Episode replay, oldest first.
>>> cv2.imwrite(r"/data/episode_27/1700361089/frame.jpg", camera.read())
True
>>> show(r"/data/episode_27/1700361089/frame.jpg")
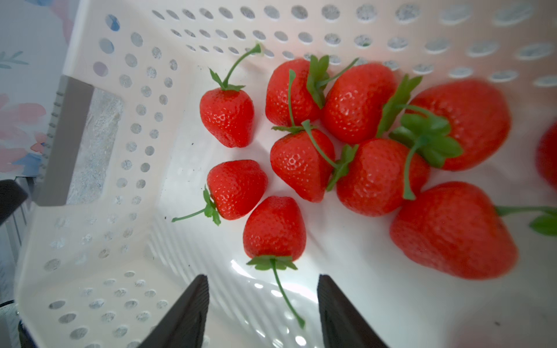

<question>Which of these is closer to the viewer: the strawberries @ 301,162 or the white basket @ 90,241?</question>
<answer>strawberries</answer>
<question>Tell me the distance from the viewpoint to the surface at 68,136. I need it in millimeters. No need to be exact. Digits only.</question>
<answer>128</answer>
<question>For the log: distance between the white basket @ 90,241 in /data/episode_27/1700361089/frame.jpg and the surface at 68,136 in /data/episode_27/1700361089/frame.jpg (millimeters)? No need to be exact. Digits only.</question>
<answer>78</answer>
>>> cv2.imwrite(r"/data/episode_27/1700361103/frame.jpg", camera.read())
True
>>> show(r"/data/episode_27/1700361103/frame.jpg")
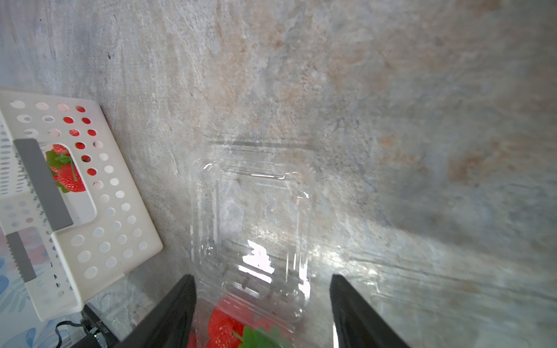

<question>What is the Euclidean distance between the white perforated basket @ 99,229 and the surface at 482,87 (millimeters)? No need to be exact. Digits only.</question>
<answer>291</answer>
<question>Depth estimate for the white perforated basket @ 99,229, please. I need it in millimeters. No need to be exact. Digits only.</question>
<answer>190</answer>
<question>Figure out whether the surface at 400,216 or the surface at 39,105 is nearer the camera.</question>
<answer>surface at 400,216</answer>
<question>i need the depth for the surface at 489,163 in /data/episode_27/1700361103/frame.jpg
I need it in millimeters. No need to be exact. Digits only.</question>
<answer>88</answer>
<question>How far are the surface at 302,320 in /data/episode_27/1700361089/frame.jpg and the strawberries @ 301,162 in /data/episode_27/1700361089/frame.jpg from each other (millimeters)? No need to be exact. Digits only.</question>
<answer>104</answer>
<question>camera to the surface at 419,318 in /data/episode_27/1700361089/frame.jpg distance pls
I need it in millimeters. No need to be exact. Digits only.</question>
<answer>112</answer>
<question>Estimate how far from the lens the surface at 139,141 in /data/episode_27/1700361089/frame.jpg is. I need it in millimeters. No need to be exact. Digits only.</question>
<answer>166</answer>
